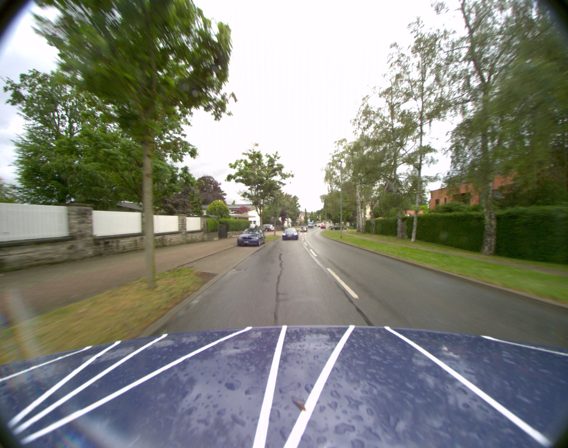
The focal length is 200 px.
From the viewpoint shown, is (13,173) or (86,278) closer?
(86,278)

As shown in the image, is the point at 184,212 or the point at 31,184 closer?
the point at 184,212

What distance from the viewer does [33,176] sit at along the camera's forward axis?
20.9m

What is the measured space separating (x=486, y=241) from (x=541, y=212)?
103 inches

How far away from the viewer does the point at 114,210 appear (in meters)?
26.3

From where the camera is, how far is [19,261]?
18.4 ft

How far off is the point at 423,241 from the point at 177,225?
22.0m

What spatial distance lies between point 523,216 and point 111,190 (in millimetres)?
37712

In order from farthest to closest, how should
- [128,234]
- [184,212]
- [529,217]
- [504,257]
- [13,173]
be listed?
1. [13,173]
2. [184,212]
3. [504,257]
4. [529,217]
5. [128,234]

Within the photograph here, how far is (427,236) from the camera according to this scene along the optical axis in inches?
744

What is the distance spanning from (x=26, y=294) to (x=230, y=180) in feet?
54.3

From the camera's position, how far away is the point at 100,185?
23.0 meters

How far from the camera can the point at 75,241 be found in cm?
711

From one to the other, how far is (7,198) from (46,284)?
2.92 meters

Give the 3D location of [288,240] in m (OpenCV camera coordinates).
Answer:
(0.44, 1.69, 23.12)

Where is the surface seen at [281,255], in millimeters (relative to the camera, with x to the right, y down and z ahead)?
(-181, 1654, 11165)

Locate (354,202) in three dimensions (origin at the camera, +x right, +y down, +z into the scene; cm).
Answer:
(1368, -462, 3933)

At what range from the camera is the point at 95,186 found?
24270 millimetres

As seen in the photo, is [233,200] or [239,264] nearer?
[239,264]

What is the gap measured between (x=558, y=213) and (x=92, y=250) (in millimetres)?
21227

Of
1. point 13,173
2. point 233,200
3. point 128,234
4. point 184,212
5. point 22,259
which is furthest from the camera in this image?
point 233,200

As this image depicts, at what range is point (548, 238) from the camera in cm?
979

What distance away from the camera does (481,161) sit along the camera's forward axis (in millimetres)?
9709
